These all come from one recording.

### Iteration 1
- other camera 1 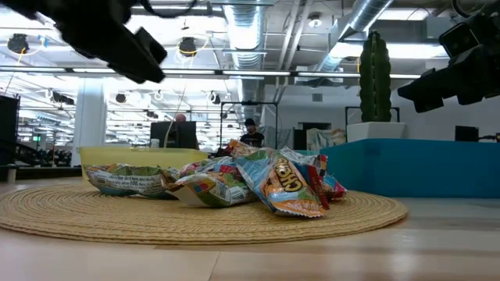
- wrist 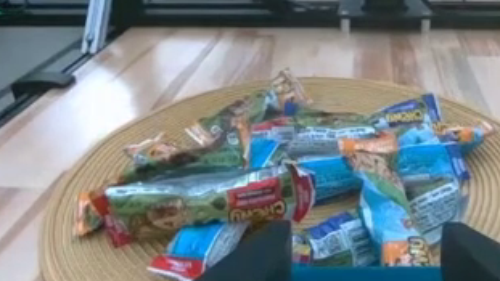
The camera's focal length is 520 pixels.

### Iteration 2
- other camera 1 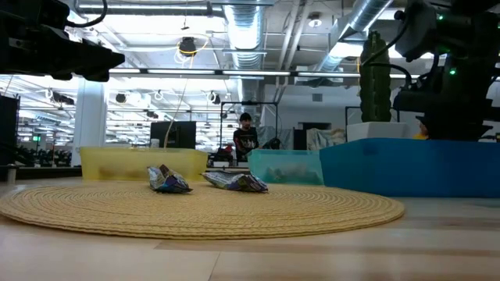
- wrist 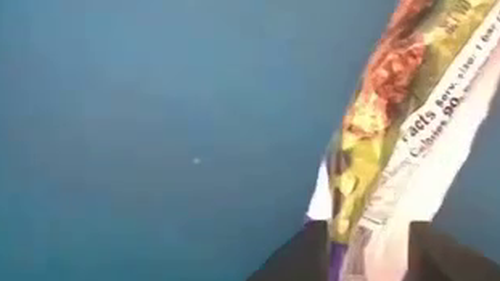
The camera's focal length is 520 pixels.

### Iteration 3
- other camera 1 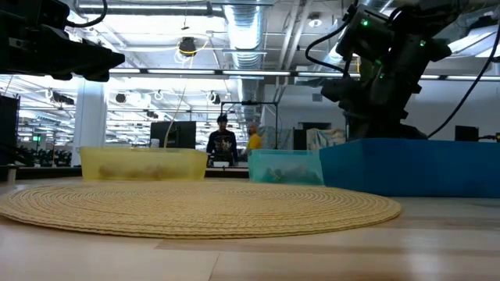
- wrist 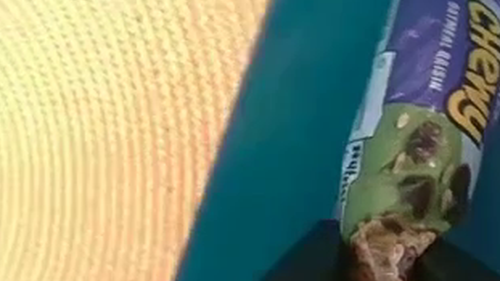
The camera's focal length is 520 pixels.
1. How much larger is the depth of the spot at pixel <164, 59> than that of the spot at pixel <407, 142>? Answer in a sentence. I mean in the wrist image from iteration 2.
The front-to-back separation from the spot at pixel <407, 142> back to the spot at pixel <164, 59> is 1.5 in.
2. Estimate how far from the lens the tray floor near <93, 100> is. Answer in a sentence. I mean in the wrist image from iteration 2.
The tray floor near <93, 100> lies at roughly 6.2 in from the camera.
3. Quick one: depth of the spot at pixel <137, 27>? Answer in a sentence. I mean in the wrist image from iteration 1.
The spot at pixel <137, 27> has a depth from the camera of 30.4 in.
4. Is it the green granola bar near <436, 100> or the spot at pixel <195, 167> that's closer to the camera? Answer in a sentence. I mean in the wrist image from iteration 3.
Between the green granola bar near <436, 100> and the spot at pixel <195, 167>, the one that comes first in depth is the green granola bar near <436, 100>.
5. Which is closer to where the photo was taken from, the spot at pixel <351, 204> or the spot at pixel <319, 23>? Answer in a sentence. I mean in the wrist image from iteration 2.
Of the spot at pixel <351, 204> and the spot at pixel <319, 23>, the shallower in depth is the spot at pixel <351, 204>.
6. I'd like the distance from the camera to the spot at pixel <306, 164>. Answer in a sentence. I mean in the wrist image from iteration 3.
The camera's distance to the spot at pixel <306, 164> comes out to 4.3 in.
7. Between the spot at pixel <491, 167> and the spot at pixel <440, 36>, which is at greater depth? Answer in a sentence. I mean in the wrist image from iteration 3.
Of the two, the spot at pixel <491, 167> and the spot at pixel <440, 36>, the farther is the spot at pixel <491, 167>.
